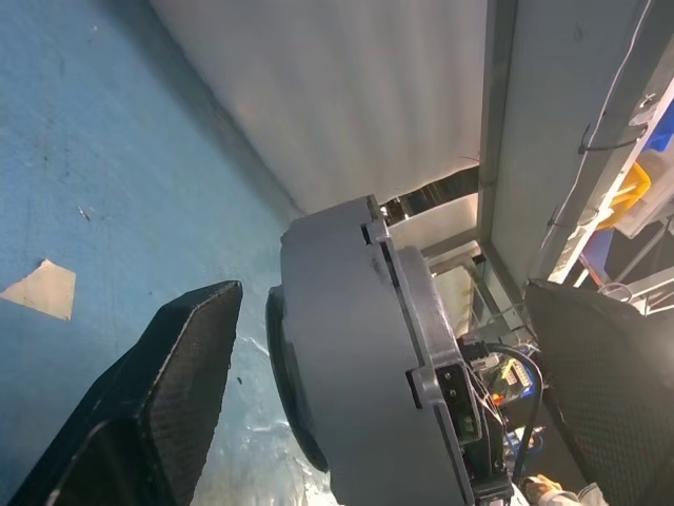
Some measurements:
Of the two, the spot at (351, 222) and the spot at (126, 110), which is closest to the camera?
Comparing how far the spot at (351, 222) and the spot at (126, 110) are from the camera, the nearer is the spot at (351, 222).
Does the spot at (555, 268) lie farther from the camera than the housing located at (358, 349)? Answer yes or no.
Yes.
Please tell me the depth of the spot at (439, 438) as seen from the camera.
The spot at (439, 438) sits 3.1 in from the camera.
